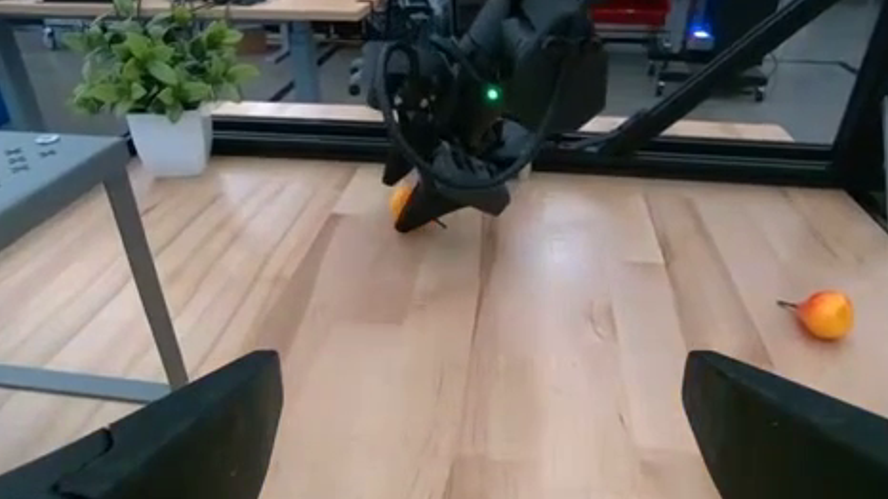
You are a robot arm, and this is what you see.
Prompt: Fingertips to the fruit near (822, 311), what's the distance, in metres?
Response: 0.366 m

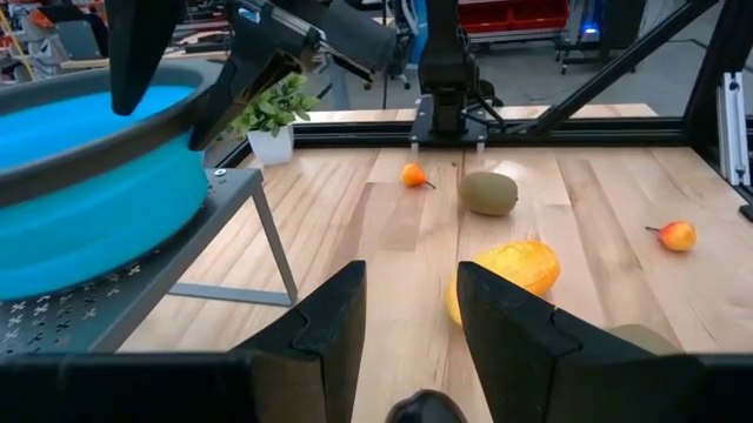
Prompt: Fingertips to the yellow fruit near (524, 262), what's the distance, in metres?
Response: 0.262 m

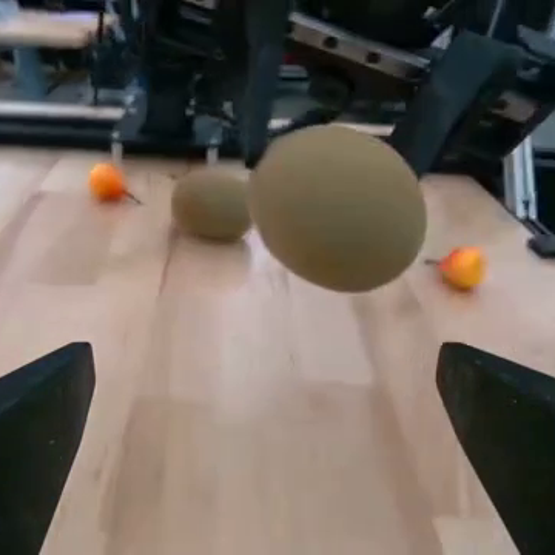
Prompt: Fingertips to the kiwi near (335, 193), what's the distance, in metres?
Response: 0.066 m

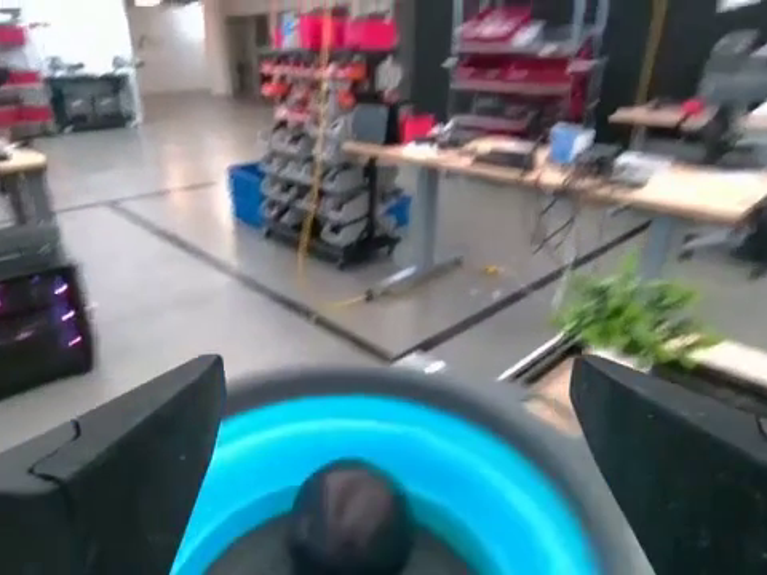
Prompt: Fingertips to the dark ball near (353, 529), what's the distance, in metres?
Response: 0.128 m

